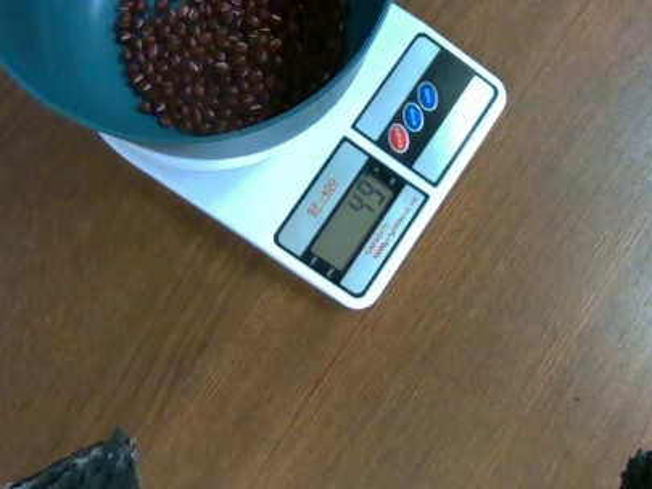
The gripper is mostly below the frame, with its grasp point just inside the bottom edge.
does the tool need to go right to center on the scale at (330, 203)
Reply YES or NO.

NO

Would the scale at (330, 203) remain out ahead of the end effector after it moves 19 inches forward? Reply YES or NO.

NO

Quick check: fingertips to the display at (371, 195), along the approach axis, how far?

8.0 inches in the pointing direction.

